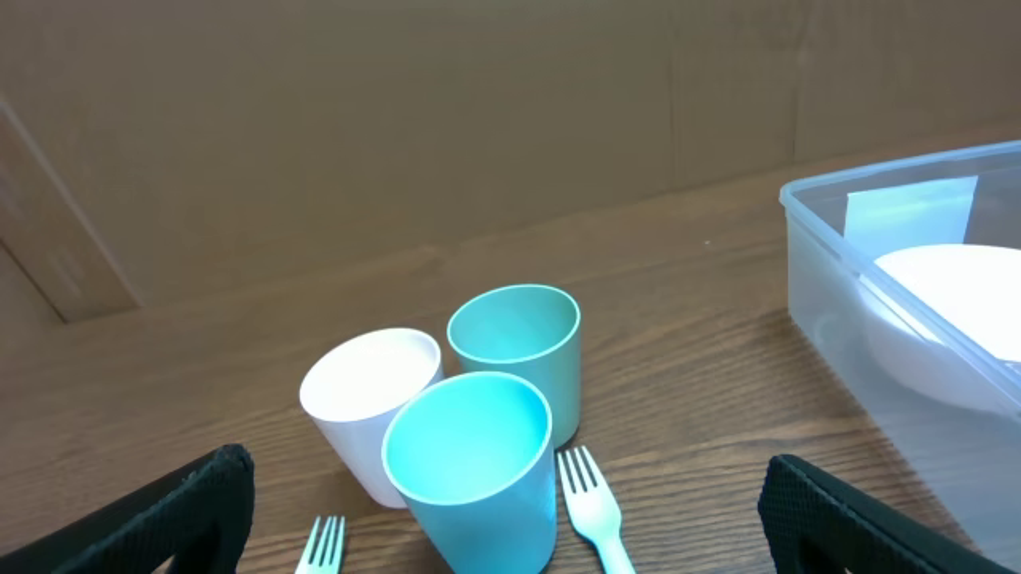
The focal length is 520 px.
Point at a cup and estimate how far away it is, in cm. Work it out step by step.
Location: (367, 377)
Edge pixels: (346, 466), (387, 328)
Span in the image = sqrt((387 - 346)^2 + (466 - 328)^2) = 144 px
Physical span: about 7.8 cm
Depth = focal length * physical span / span in the image = 520 * 7.8 / 144 = 28.2 cm
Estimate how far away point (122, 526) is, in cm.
6.4
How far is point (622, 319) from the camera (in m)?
0.416
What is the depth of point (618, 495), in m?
0.280
